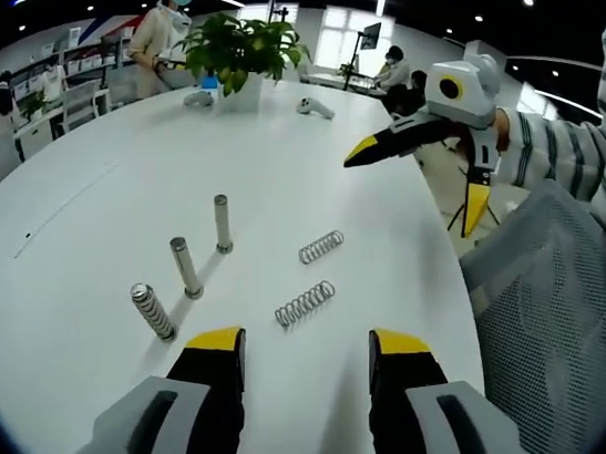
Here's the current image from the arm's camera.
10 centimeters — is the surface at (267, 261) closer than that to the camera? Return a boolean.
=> False
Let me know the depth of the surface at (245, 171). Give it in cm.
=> I'd estimate 34.7 centimeters.
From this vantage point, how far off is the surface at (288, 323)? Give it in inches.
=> That's 6.7 inches.
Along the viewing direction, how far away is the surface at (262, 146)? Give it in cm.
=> It's roughly 43.1 centimeters from the lens.
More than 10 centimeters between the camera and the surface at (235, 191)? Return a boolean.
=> True
